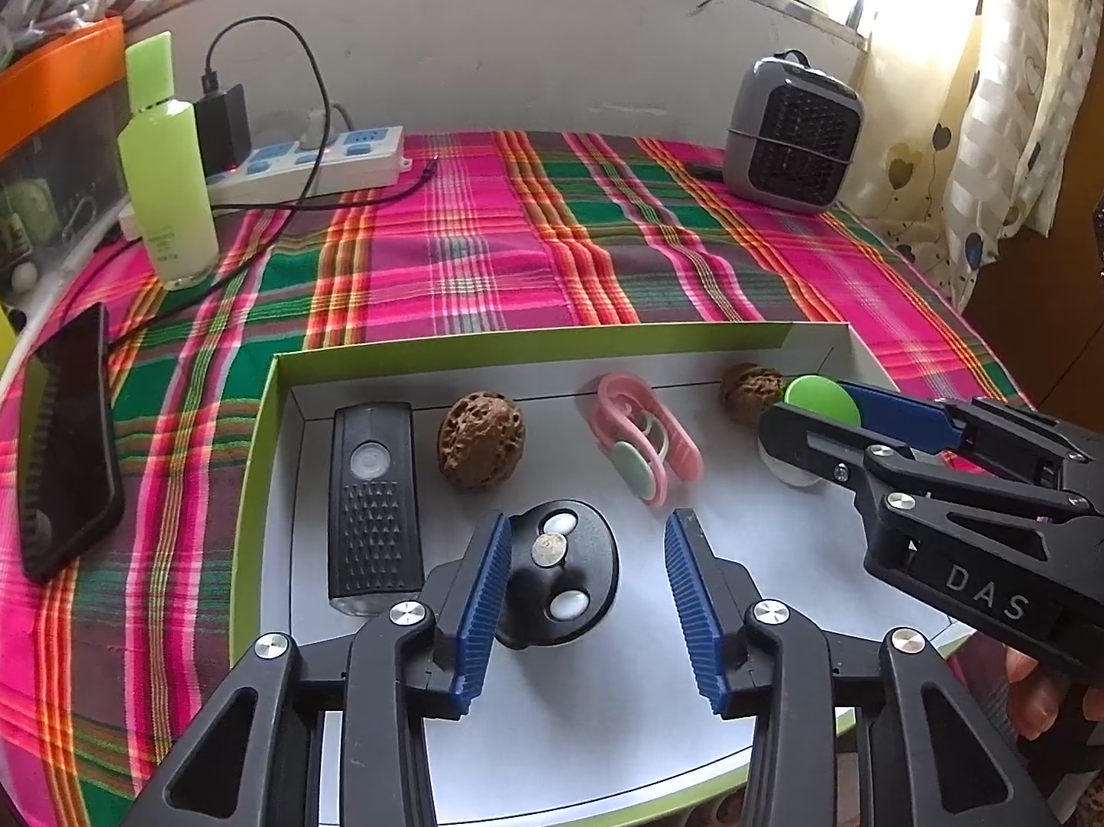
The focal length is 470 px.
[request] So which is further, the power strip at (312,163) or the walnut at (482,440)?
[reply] power strip
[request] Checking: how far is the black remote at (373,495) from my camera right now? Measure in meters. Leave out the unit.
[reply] 0.122
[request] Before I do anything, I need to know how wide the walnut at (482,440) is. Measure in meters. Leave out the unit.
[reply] 0.027
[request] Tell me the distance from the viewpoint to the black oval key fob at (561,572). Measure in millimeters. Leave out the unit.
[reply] 117
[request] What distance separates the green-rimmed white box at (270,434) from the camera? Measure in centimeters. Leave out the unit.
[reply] 12.2
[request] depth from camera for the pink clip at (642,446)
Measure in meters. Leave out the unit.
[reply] 0.154
